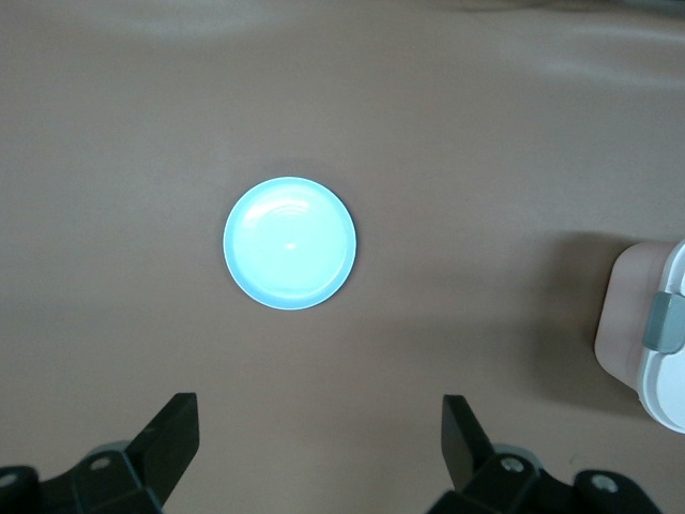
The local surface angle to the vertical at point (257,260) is 88°.
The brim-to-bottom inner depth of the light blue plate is 1.0 centimetres.
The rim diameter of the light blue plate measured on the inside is 17.2 centimetres.
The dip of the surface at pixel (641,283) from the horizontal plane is 82°.
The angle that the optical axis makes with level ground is 86°.
